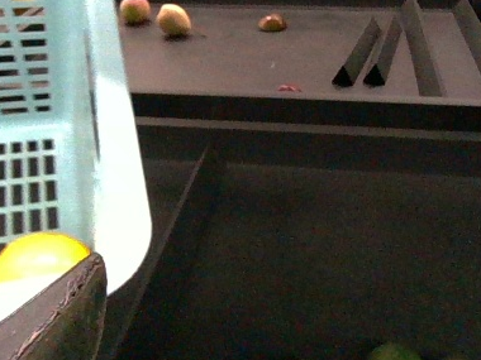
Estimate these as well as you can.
<question>how far forward must the claw go to be level with the basket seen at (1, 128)
Answer in inches. Just the number.</question>
<answer>12.3</answer>
<question>is the basket more right than the gripper fingers</question>
<answer>No.</answer>
